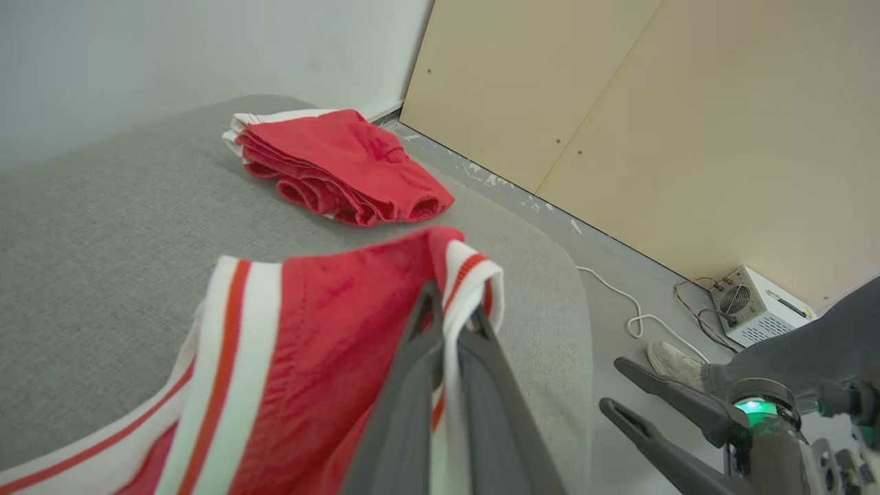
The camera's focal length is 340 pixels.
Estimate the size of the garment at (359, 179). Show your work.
True span ~ 16.4 cm
Edge pixels: (258, 115), (423, 220)
Apparent span = sqrt((423 - 258)**2 + (220 - 115)**2) = 196 px
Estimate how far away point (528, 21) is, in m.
1.061
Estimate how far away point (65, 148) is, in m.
0.366
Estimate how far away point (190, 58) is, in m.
0.453
